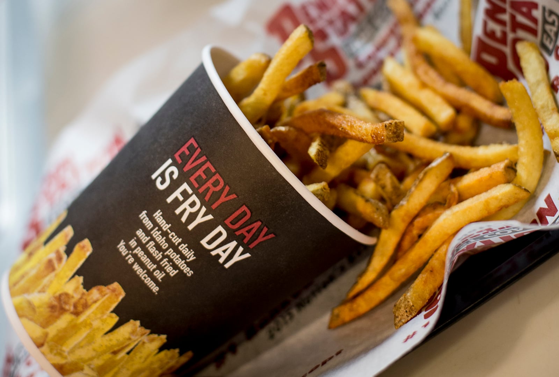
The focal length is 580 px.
From end to end, how long is the cup rim (cm)? Format: JSON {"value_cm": 8.6}
From end to end, how long is the french fry at (427, 249) (cm)? Format: JSON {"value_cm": 8.1}
Tell me if the brown paper fry cup at (172, 244) would slide into a 6 centimetres opening without touching the sides. Format: JSON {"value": false}
